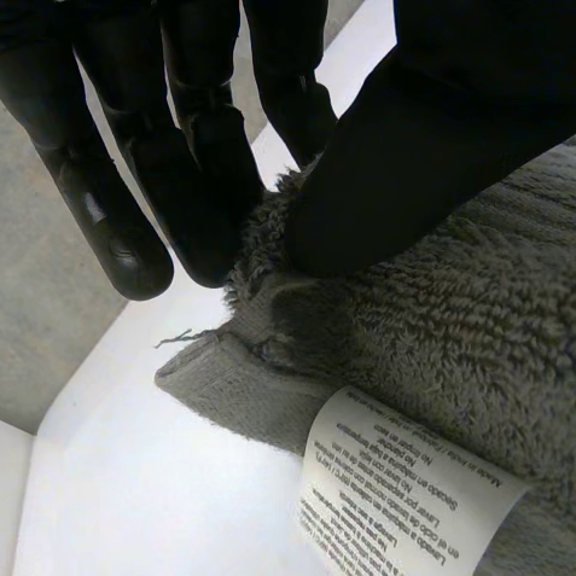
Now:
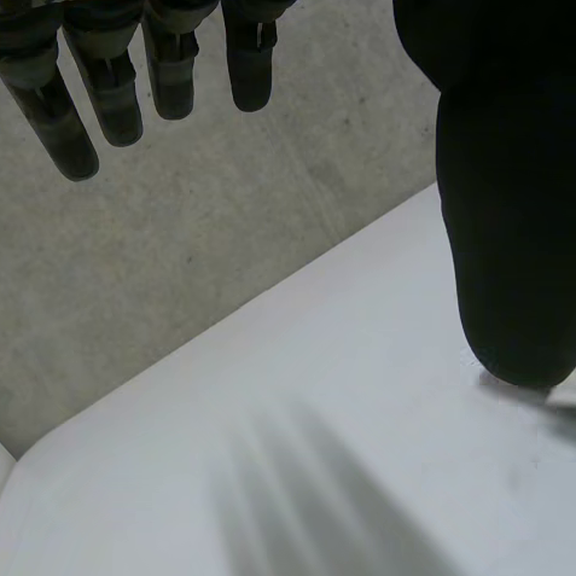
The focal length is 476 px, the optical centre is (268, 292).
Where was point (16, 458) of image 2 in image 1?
[32, 433]
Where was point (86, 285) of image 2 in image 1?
[28, 211]
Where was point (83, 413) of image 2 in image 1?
[87, 360]
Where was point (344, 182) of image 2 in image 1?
out of view
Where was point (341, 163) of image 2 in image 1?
out of view
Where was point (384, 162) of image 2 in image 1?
out of view
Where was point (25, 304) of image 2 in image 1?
out of view
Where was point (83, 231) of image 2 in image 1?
out of view
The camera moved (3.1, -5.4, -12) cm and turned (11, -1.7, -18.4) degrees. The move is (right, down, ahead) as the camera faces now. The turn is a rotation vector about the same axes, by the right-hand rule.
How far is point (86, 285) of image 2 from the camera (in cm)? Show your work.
In image 1: (28, 211)
Lens distortion: small
With the camera's turn undone = (28, 211) rotated by (-11, 1.7, 18.4) degrees = (74, 236)
Disparity in y = 236 - 285 = -49 px
Pixels from centre = 236 - 292 = -56 px
Depth = (focal length × move down - pixels from centre × move ahead) / disparity = (476 × (-5.4) - (-56) × (-12)) / (-49) = (-2570.4 - 672) / (-49) = -3242.4 / (-49) = 66.2 cm
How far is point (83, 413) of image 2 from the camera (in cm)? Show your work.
In image 1: (87, 360)
Lens distortion: small
With the camera's turn undone = (87, 360) rotated by (-11, 1.7, 18.4) degrees = (70, 393)
Disparity in y = 393 - 413 = -20 px
Pixels from centre = 393 - 292 = 101 px
Depth = (focal length × move down - pixels from centre × move ahead) / disparity = (476 × (-5.4) - 101 × (-12)) / (-20) = (-2570.4 - (-1212)) / (-20) = -1358.4 / (-20) = 67.9 cm
